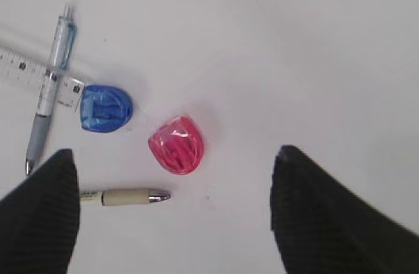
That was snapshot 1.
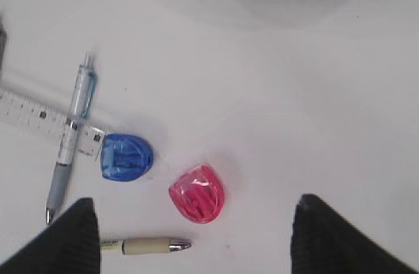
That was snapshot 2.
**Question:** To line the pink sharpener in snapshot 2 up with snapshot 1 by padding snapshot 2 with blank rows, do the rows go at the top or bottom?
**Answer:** Bottom.

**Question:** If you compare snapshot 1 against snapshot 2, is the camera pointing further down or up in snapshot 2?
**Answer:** Up.

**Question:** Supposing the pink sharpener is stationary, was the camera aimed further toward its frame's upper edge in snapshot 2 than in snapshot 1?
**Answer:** Yes.

